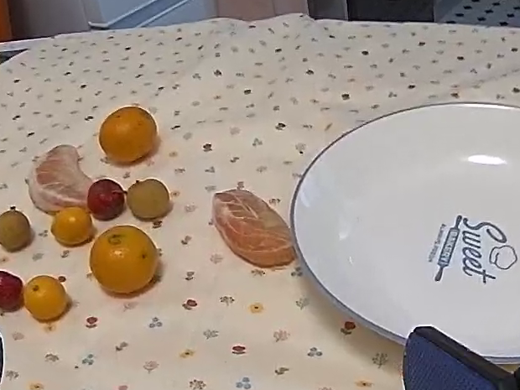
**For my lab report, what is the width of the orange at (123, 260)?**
about 0.038 m

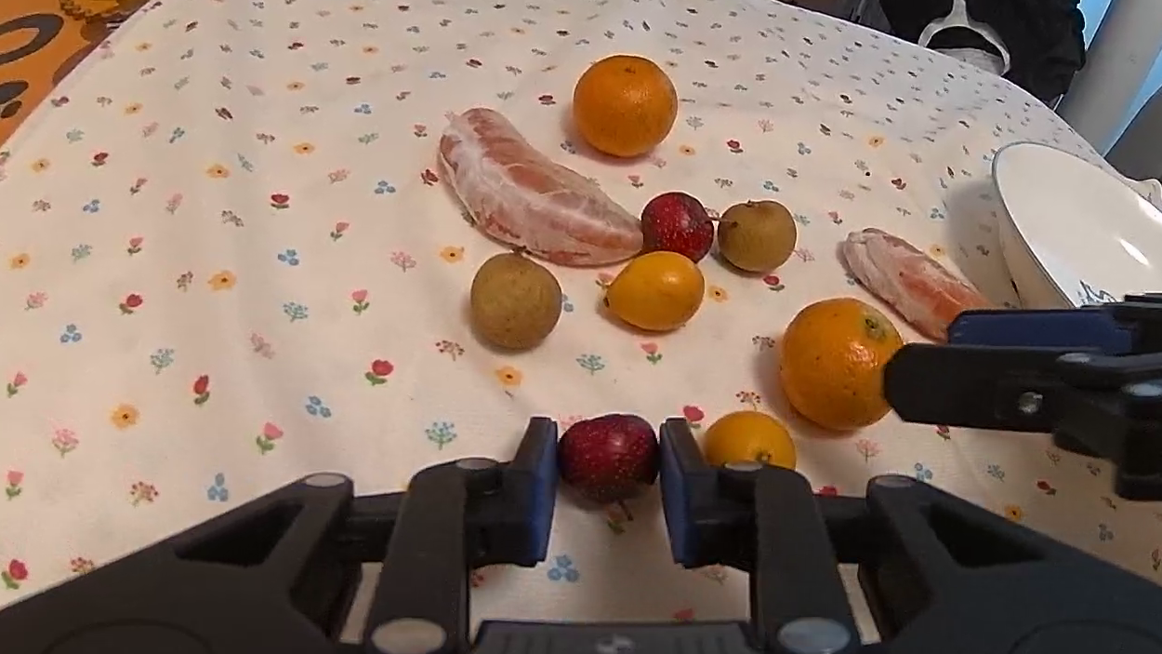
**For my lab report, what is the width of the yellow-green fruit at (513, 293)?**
about 0.025 m

